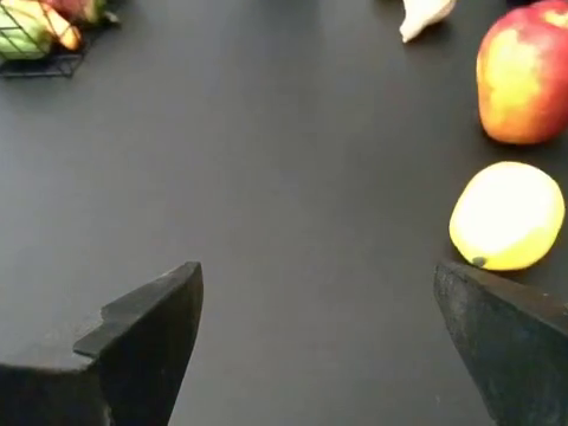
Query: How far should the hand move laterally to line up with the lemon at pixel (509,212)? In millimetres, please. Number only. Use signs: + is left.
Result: -109
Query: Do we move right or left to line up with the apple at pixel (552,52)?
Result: right
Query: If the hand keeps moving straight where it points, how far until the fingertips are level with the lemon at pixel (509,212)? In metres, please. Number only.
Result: 0.094
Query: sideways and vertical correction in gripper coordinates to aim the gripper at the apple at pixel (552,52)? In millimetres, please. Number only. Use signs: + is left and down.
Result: [-143, -69]
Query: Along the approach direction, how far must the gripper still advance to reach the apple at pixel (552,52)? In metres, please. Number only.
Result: 0.139
